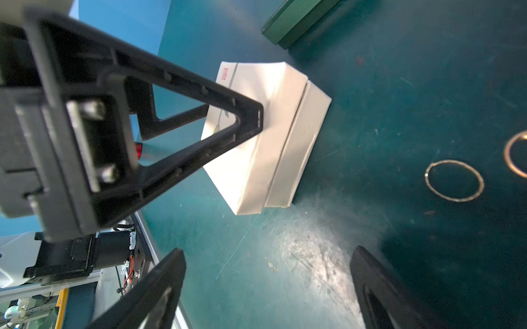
Prompt: what is distance of the white box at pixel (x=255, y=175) to the camera
I need it in millimetres. Reply in plain English.
Response: Roughly 121 mm.

Prompt: Should the jaws be shifted right to match up with the white box?
Response: Nope.

Prompt: Gripper frame: the white box's up/down offset from the tool axis (millimetres)? Reply in plain English.
Response: Roughly 24 mm up.

